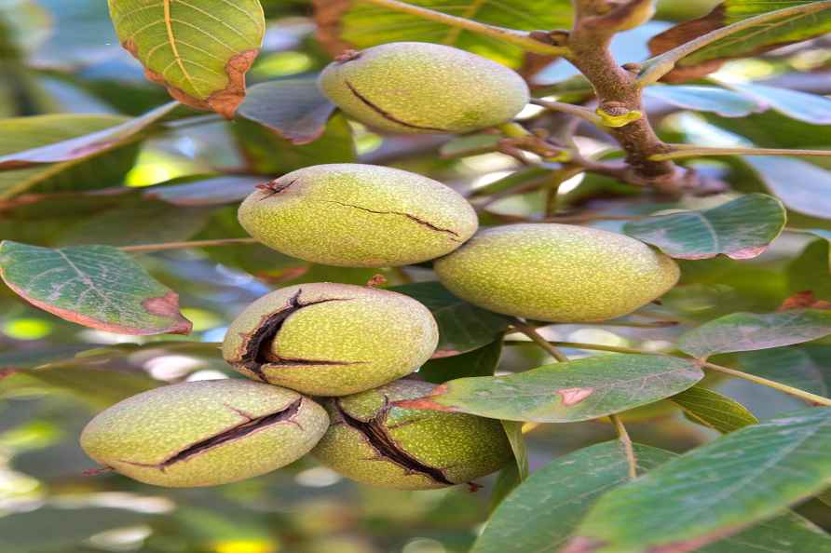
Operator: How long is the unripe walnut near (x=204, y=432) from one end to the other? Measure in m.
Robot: 0.054
